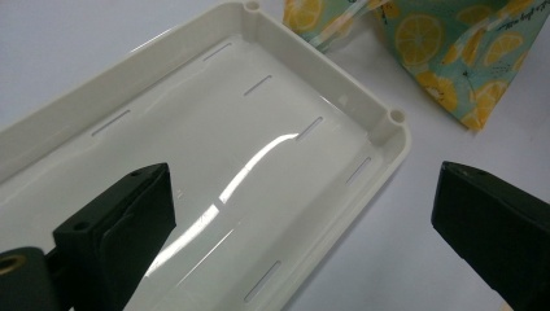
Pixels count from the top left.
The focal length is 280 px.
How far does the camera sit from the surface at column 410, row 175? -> 0.243 m
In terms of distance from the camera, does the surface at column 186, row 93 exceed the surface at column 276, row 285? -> yes
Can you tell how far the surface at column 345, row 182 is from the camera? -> 0.233 m
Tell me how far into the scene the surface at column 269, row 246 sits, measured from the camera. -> 0.207 m
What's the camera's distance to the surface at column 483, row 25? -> 0.212 m
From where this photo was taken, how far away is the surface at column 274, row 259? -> 0.204 m
